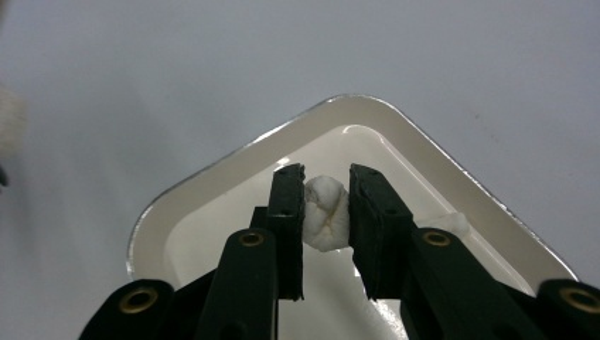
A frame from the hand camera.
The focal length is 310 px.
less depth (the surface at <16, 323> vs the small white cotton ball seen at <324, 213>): the small white cotton ball seen at <324, 213>
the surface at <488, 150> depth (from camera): 0.165 metres
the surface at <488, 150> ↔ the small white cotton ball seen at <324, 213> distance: 0.123 metres
